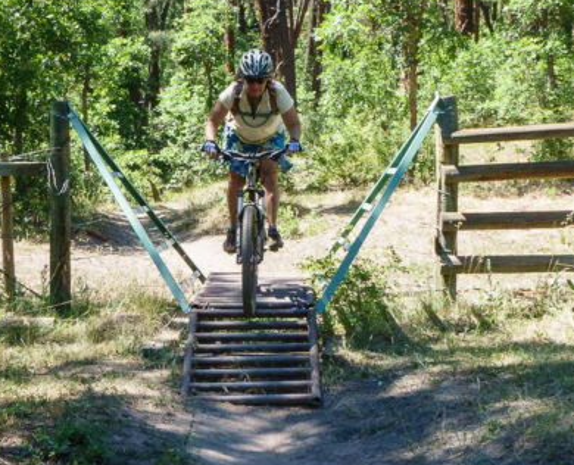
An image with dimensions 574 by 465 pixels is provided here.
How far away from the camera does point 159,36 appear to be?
99.8 ft

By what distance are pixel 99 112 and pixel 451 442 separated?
58.0ft

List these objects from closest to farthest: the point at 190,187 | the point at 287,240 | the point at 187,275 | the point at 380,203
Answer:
the point at 380,203 < the point at 187,275 < the point at 287,240 < the point at 190,187

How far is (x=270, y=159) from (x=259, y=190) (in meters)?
0.46

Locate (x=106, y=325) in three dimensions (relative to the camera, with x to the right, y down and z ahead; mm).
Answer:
(-1648, 855, 8375)

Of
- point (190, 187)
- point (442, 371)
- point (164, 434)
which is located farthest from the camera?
point (190, 187)

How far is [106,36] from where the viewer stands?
16.8m

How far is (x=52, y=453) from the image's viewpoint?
4806 millimetres

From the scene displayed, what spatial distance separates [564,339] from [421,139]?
2.41 meters

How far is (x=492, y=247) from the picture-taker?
12.5 meters

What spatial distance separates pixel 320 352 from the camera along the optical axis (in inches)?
308

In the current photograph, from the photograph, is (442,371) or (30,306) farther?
(30,306)

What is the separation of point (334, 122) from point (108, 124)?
215 inches

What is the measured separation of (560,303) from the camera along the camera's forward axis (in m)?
8.32

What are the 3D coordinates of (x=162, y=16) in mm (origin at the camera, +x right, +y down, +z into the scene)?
(-4767, -8256, 35417)

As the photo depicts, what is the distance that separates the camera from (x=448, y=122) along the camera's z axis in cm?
883

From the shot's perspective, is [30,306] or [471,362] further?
[30,306]

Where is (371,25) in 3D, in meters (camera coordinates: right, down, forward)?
(1.49, -3.67, 16.67)

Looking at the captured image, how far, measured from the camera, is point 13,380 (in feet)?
21.1

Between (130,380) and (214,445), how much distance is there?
1.29 metres

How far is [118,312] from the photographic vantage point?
8.71 m

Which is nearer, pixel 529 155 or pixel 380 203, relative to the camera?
pixel 380 203

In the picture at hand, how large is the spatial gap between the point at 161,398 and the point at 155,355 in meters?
1.17
